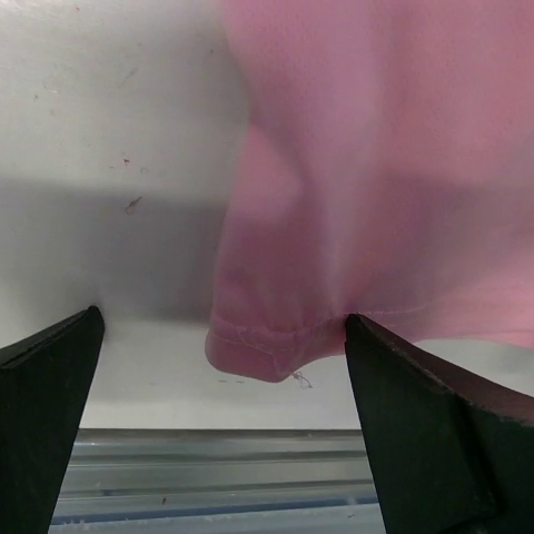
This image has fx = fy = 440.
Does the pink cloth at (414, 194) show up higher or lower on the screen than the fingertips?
Higher
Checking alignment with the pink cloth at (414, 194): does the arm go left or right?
right
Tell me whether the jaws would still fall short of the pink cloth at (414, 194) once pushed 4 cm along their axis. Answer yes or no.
No
